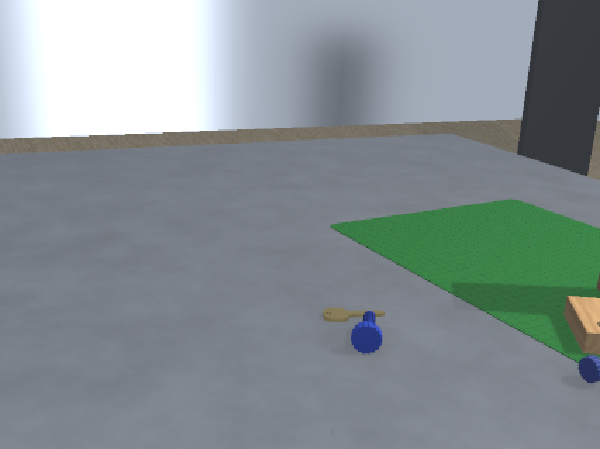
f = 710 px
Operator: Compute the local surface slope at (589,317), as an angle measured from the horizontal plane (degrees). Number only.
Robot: 1
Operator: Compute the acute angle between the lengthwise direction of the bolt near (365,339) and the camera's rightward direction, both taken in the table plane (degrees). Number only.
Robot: 81
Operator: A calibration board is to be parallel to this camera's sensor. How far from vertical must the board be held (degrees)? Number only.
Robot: 18
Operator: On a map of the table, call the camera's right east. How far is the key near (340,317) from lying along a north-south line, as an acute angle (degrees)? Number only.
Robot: 82
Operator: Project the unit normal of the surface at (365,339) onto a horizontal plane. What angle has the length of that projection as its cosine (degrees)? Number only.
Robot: 0
